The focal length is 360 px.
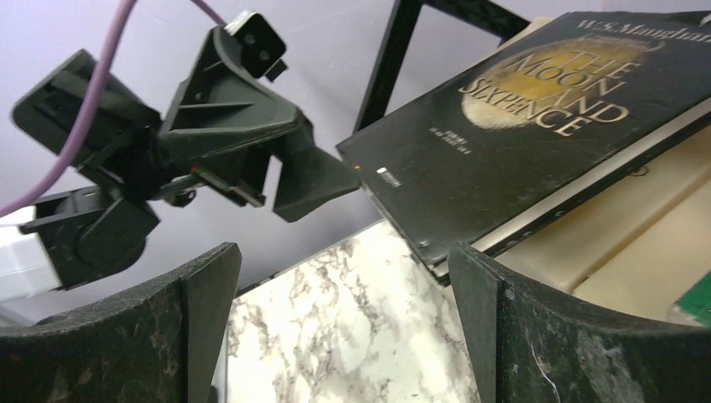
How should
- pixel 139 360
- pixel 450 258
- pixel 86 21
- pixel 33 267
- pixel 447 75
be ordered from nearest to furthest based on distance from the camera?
pixel 139 360, pixel 450 258, pixel 33 267, pixel 86 21, pixel 447 75

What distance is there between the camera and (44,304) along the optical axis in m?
0.575

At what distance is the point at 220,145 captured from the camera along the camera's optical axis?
20.7 centimetres

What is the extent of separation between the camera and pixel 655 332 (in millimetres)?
48

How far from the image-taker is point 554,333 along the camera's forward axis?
0.071 meters

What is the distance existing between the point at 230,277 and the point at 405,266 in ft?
1.330

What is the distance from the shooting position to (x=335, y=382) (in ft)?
1.452

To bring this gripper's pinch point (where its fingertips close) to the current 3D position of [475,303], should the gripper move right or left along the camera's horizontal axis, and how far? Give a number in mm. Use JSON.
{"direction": "right", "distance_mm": 44}

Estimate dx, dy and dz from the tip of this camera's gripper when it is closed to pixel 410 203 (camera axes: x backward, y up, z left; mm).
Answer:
(-48, 19, -35)

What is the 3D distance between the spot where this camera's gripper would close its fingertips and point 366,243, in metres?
0.439

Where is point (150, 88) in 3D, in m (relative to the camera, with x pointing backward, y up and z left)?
(-0.449, 0.144, 0.259)

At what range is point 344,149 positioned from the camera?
0.872 feet

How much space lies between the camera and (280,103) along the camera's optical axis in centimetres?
20.1

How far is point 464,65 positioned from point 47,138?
1.625ft

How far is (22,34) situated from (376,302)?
513 millimetres

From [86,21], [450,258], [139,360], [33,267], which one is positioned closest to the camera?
[139,360]

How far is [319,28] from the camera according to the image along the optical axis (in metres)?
0.459

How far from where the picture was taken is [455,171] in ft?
0.660

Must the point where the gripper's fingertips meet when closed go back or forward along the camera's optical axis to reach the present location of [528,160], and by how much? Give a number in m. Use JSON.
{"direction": "forward", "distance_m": 0.036}

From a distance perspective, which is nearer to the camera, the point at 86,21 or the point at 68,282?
the point at 68,282

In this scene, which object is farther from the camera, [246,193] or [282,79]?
[282,79]

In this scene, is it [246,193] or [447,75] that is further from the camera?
[447,75]

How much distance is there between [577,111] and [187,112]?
22.4 centimetres

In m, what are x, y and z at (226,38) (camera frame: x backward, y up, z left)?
(-0.253, 0.116, 0.092)

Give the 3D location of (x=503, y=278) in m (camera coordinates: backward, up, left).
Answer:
(-0.100, -0.020, -0.040)

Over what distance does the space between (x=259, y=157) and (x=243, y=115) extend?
0.272 ft

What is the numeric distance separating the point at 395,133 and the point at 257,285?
1.581 ft
